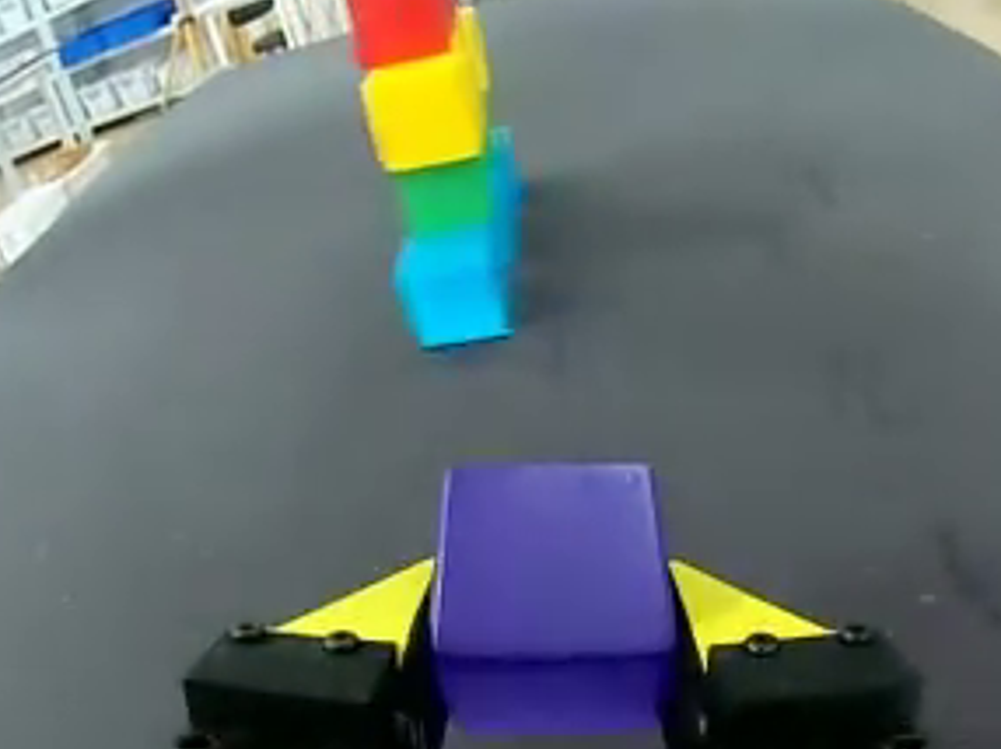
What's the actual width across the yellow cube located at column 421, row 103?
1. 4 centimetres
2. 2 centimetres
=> 1
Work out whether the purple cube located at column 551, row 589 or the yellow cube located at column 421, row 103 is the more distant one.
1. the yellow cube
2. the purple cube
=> 1
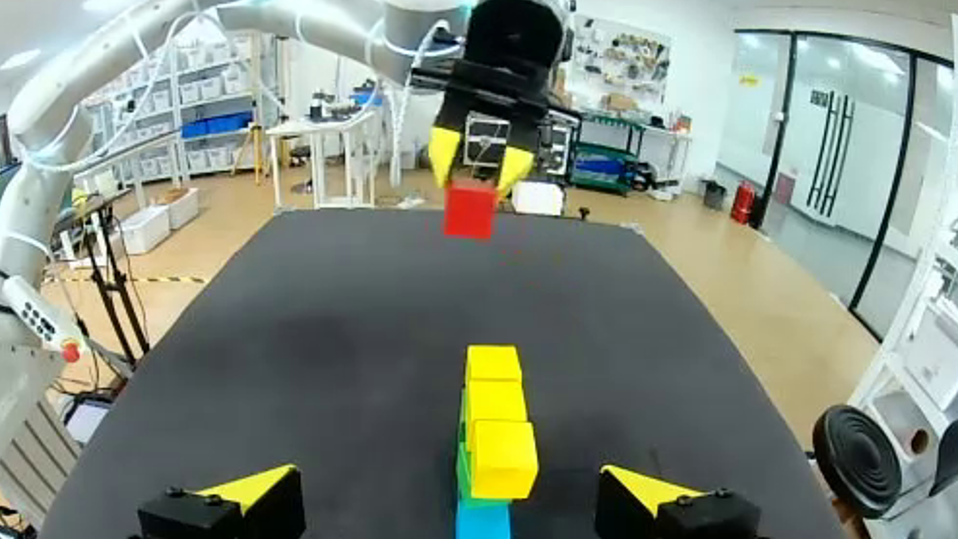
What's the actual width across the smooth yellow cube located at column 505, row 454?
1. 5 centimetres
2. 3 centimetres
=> 2
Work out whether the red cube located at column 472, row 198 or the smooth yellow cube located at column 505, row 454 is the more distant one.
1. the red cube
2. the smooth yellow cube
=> 1
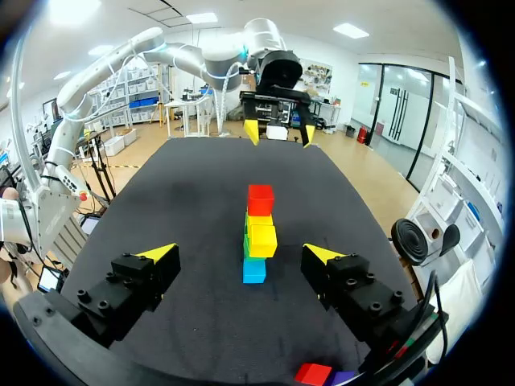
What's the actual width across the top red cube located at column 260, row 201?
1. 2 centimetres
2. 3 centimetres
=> 2
